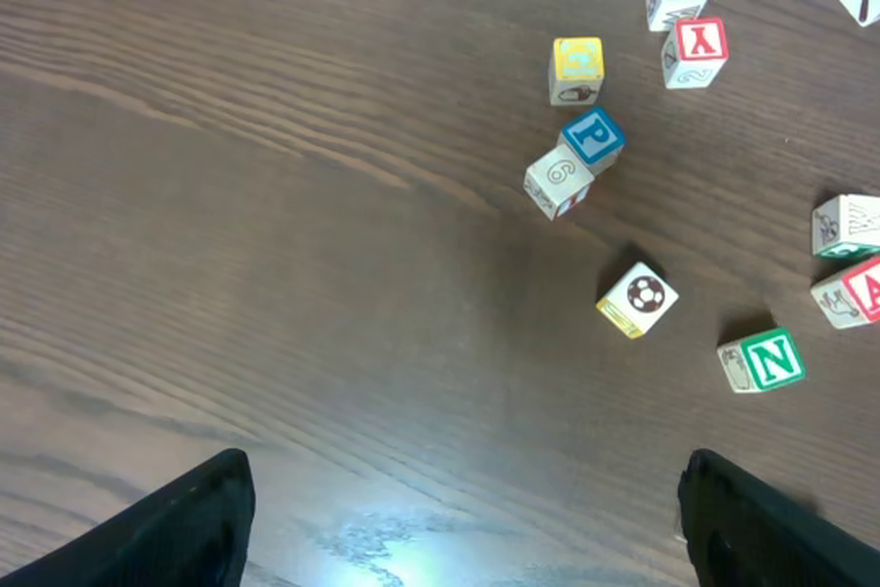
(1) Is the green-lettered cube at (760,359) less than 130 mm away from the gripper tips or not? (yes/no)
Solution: No.
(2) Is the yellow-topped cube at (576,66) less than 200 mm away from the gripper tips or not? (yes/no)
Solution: No.
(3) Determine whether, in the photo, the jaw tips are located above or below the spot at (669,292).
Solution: Below.
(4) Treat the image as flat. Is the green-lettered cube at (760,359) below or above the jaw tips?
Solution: Above.
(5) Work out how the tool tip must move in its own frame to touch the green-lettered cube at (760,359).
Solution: Right by 166 mm, down by 88 mm and forward by 176 mm.
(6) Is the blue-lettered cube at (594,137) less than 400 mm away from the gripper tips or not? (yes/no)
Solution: Yes.
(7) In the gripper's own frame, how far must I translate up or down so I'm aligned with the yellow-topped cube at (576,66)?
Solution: Up by 55 mm.
